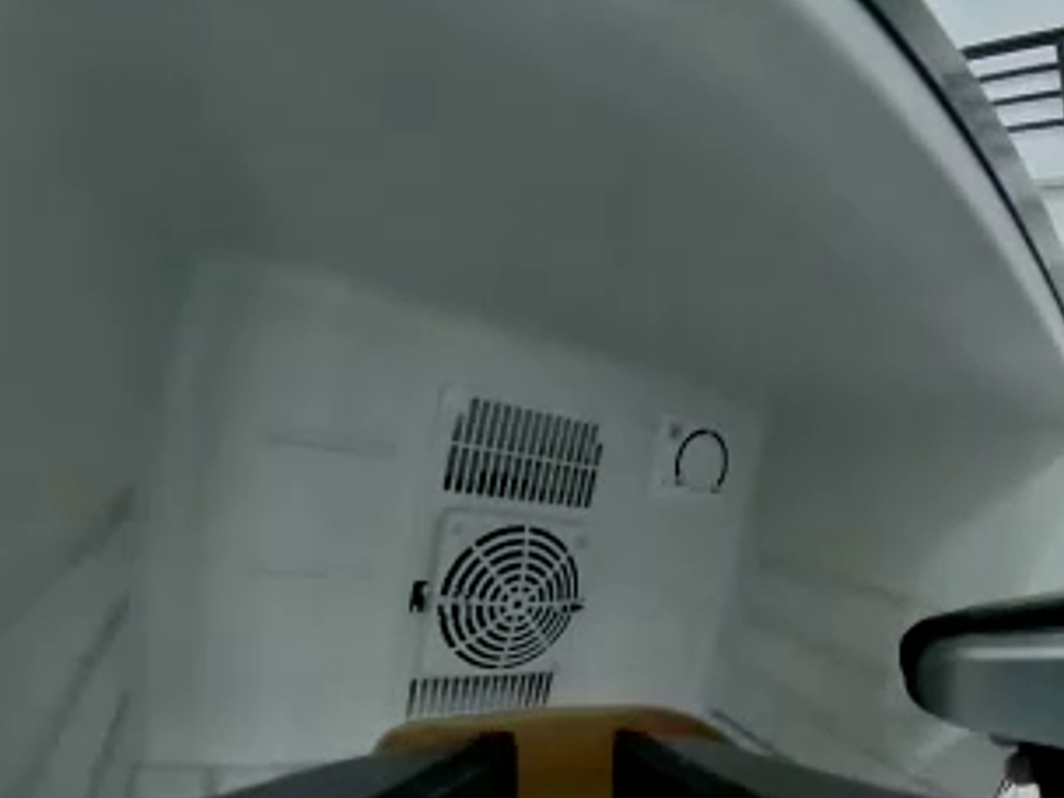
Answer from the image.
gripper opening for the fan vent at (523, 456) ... 4.5 cm
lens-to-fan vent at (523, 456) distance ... 27.2 cm
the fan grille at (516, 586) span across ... 7.9 cm
